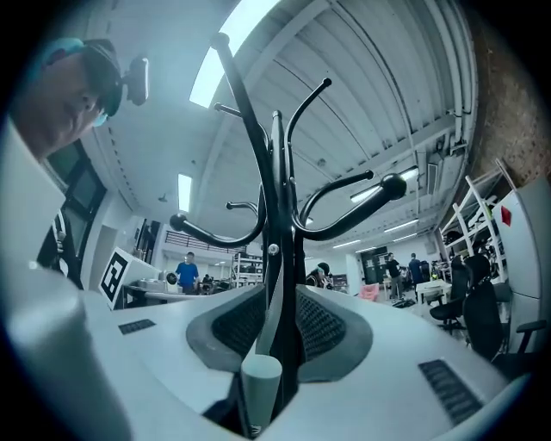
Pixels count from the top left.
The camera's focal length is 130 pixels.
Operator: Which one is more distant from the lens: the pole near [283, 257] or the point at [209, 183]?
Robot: The point at [209, 183].
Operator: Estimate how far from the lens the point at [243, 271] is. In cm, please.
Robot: 372.7 centimeters.
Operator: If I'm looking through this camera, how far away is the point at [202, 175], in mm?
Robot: 2028 millimeters.
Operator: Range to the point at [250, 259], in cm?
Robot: 409.4 centimeters.
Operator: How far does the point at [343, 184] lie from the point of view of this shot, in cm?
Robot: 22.2 centimeters.
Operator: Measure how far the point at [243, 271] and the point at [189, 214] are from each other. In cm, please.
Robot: 230.0 centimeters.
